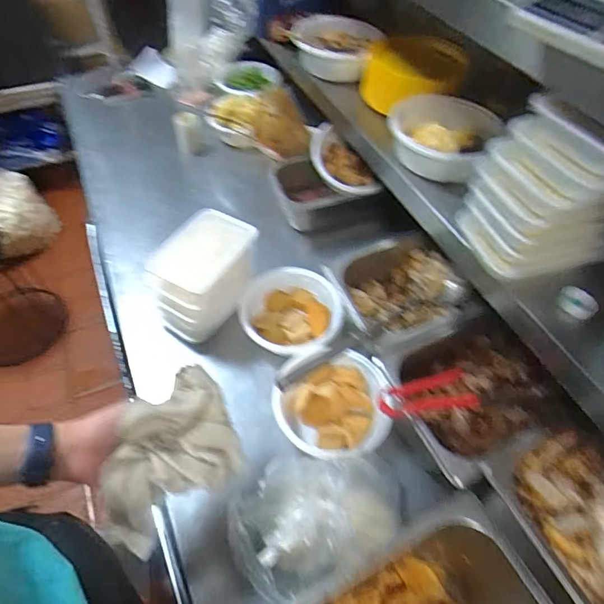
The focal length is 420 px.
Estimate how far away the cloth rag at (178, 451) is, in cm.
46.2
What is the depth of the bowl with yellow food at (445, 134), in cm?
66.2
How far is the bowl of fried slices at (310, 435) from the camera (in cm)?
63.9
